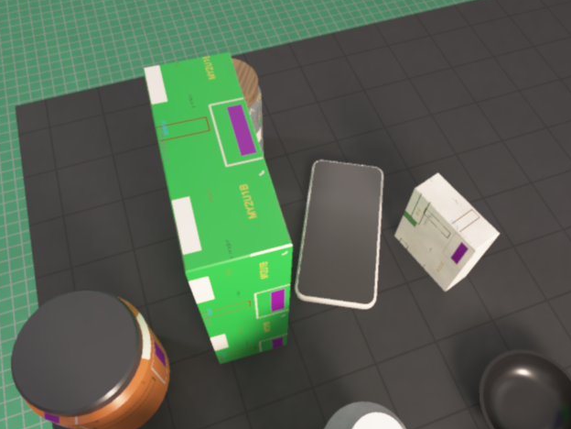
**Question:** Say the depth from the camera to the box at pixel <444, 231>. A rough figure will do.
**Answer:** roughly 43 centimeters

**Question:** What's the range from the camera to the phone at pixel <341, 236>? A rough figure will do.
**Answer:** roughly 50 centimeters

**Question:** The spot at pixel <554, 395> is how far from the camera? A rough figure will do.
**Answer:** roughly 43 centimeters

